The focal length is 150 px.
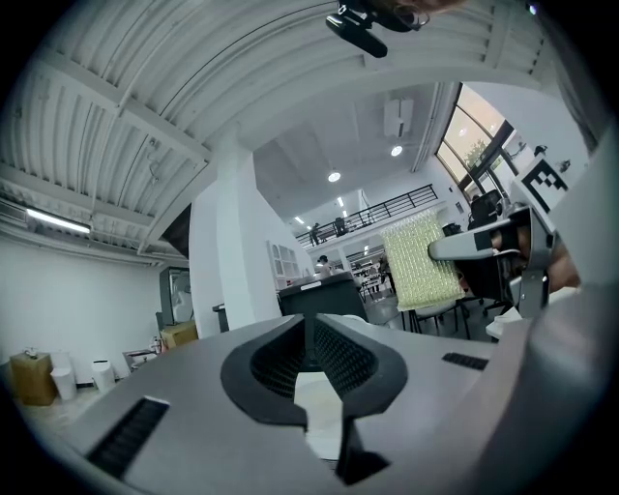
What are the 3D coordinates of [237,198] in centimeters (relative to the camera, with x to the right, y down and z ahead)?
(-45.1, -29.6, 84.5)

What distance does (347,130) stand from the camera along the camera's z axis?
375.8cm

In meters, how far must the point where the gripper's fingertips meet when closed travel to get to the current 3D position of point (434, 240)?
0.17

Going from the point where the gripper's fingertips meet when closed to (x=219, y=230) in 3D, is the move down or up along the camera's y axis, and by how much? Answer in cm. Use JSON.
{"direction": "up", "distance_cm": 14.9}

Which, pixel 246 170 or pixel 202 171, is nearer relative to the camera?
pixel 246 170

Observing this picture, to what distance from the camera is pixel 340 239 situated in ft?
19.93

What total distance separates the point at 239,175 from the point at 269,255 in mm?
1545

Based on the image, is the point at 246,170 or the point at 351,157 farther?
the point at 351,157

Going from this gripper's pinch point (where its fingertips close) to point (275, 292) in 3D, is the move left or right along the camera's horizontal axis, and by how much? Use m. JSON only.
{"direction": "left", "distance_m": 0.223}

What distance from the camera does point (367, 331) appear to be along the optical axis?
0.08 metres

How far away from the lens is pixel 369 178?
18.901ft

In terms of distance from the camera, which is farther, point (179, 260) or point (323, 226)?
point (323, 226)

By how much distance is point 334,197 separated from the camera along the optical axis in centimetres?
619.0

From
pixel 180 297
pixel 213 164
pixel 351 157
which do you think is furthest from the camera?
pixel 351 157

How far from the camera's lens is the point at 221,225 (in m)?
0.85

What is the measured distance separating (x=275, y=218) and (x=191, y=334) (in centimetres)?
268.7

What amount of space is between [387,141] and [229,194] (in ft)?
19.31

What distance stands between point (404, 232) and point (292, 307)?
0.88 metres

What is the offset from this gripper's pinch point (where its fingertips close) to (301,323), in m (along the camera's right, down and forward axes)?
(-0.014, 0.004, -0.011)

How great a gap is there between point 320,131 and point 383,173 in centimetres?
348.2

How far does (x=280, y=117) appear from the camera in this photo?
1.03 m

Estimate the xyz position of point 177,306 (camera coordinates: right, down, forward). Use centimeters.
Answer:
(-182.4, 85.6, 153.2)

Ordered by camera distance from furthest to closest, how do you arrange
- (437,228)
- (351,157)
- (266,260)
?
(351,157)
(266,260)
(437,228)

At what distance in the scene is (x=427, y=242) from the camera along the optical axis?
161 mm

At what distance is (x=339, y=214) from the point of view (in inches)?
251.04

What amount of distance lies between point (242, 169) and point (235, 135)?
445 millimetres

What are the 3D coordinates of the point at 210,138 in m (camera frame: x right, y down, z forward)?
(-1.031, -1.119, 1.152)
